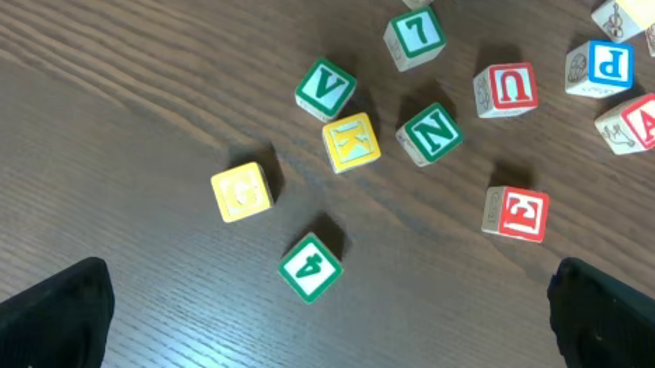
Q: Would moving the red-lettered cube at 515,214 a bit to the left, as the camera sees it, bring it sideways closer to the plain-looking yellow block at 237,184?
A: yes
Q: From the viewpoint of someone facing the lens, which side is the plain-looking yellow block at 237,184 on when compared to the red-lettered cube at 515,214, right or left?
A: right
